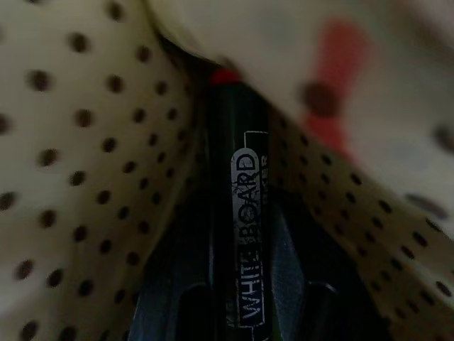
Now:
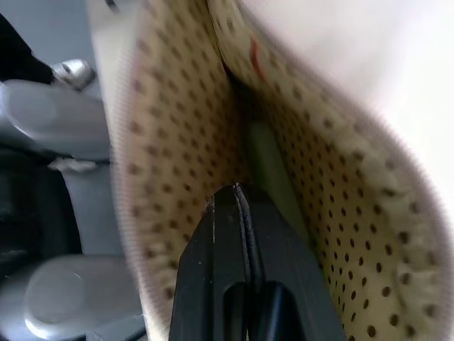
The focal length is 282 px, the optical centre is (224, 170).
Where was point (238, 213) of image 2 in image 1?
moved
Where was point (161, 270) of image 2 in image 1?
moved
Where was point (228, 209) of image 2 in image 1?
moved
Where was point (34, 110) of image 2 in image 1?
out of view
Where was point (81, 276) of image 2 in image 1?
out of view
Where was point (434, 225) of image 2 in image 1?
moved
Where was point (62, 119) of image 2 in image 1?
out of view
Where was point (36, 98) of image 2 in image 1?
out of view
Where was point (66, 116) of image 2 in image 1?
out of view
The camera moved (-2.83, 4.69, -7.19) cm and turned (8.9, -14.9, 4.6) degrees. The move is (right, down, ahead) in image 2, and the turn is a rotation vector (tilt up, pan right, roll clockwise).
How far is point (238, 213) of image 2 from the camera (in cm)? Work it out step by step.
Same point in image 1: it moved, so can't triangulate
Depth by eye ≈ 7.1 cm
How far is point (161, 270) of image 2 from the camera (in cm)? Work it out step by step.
Same point in image 1: it moved, so can't triangulate
Depth by eye ≈ 7.4 cm
